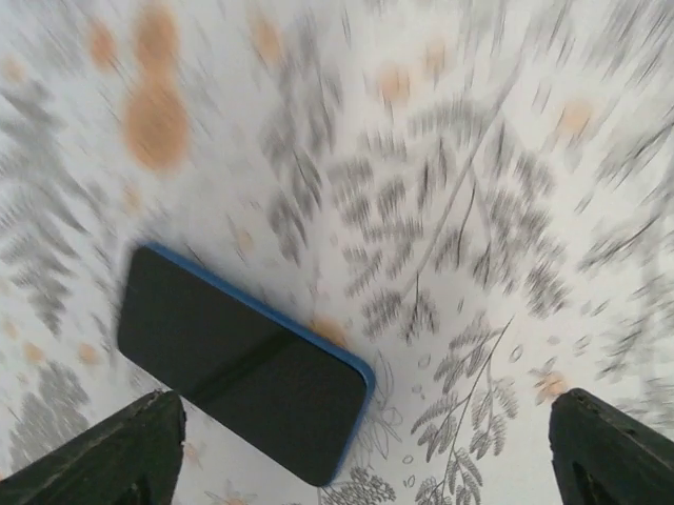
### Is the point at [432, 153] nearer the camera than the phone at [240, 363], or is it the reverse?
point at [432, 153]

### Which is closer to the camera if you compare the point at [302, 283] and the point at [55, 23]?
point at [302, 283]

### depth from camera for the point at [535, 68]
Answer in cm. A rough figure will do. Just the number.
15

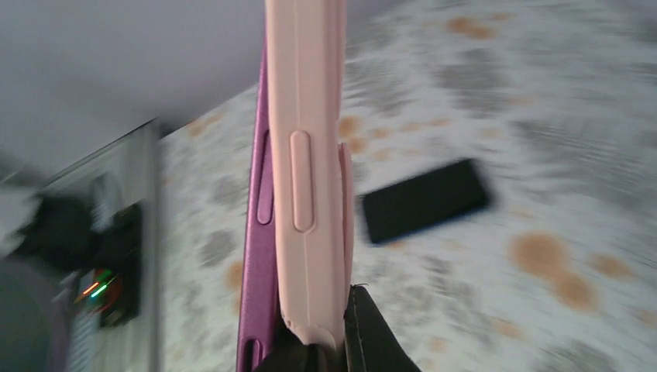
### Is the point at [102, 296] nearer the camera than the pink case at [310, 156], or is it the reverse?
pink case at [310, 156]

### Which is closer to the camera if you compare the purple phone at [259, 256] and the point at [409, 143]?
purple phone at [259, 256]

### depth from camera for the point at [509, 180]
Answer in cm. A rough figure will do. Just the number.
36

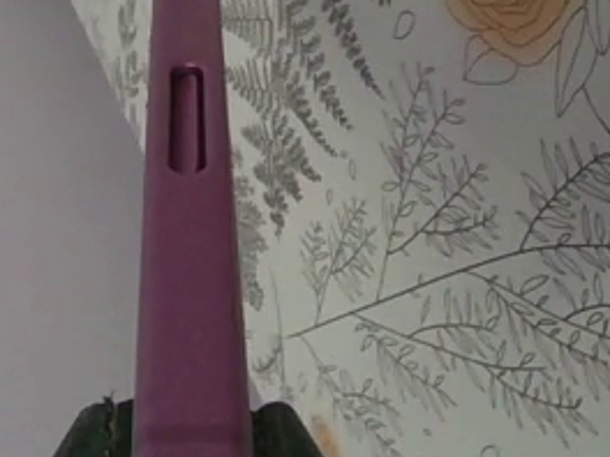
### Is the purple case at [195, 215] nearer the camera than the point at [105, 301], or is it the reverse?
purple case at [195, 215]

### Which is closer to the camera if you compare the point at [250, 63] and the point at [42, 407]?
point at [250, 63]

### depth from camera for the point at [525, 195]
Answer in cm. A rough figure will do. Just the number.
18

